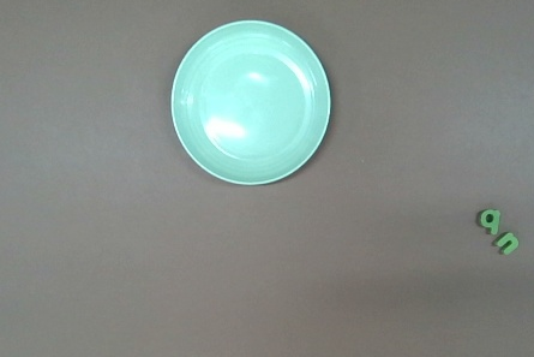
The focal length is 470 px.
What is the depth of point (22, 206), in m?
0.636
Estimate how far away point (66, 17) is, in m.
0.597
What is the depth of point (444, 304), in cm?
64.0
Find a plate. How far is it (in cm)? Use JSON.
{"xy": [251, 88], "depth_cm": 59.9}
